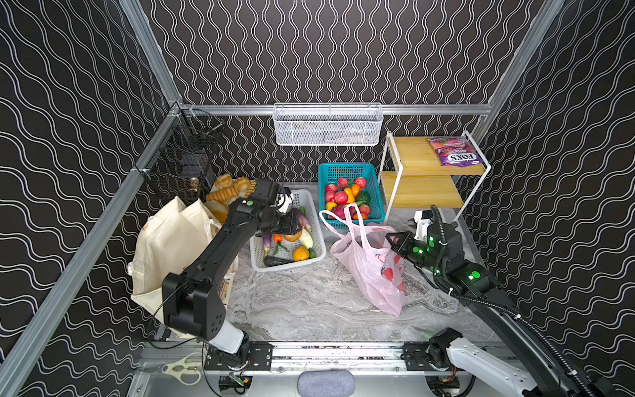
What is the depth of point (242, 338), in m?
0.660
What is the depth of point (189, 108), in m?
0.927
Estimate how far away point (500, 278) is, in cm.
90.4
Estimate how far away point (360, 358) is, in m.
0.769
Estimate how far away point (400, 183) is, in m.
0.831
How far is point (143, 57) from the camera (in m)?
0.783
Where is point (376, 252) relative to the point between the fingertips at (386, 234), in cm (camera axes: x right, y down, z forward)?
-3.7, 4.8, -3.7
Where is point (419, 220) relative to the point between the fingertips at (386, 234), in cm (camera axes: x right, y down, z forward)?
7.1, -4.4, -6.9
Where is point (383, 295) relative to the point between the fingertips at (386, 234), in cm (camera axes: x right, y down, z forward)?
0.2, 19.8, 4.3
